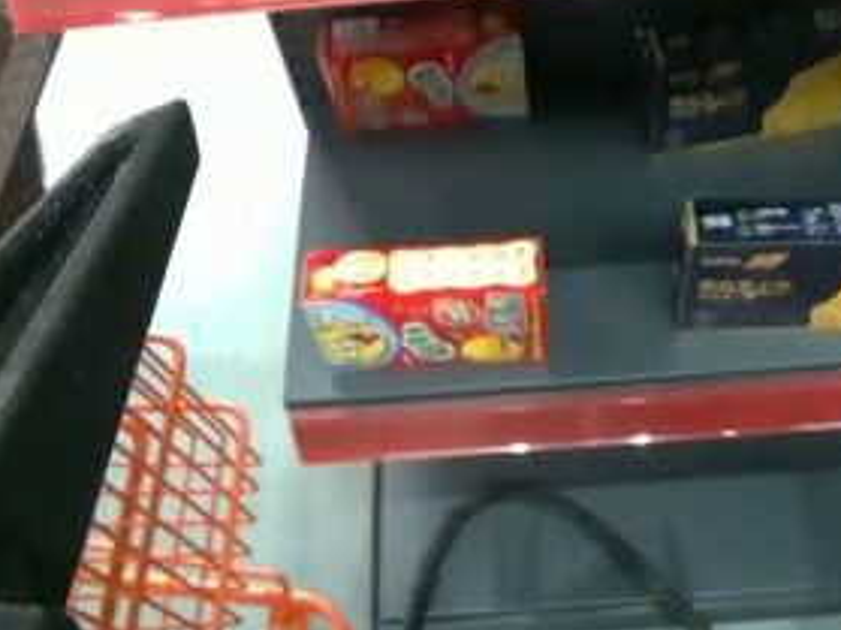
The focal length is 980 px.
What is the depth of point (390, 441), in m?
0.734
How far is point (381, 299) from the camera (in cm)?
63.9
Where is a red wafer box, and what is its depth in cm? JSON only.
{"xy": [435, 305], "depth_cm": 64.4}
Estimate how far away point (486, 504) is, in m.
1.105
